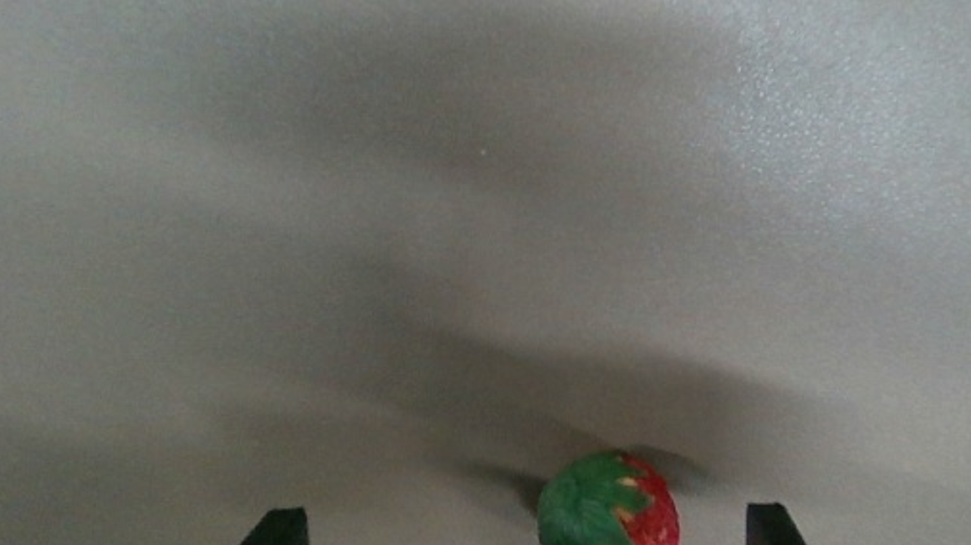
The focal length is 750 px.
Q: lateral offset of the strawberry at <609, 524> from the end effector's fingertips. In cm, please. 1.7 centimeters to the right
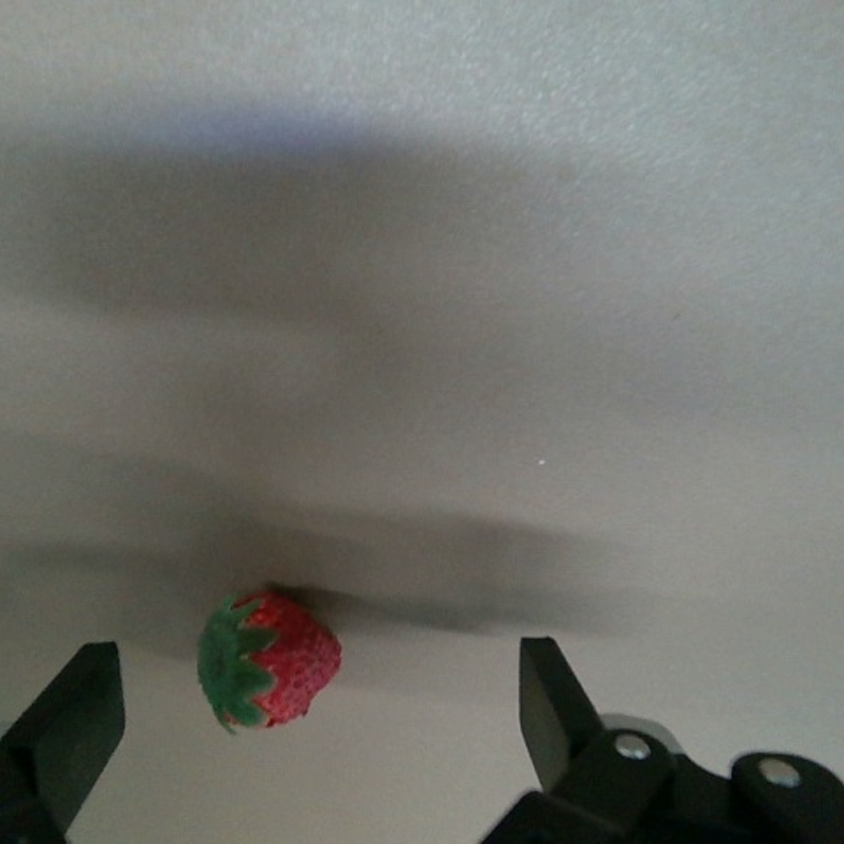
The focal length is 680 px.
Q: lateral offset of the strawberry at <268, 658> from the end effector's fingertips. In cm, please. 1.2 centimeters to the left
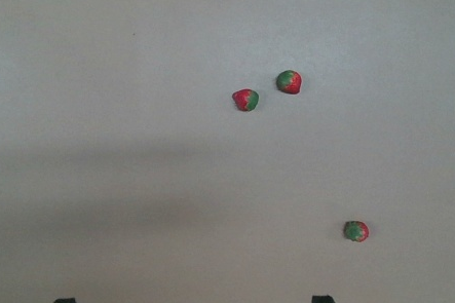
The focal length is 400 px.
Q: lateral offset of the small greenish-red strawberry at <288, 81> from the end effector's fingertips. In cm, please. 10.8 centimeters to the right
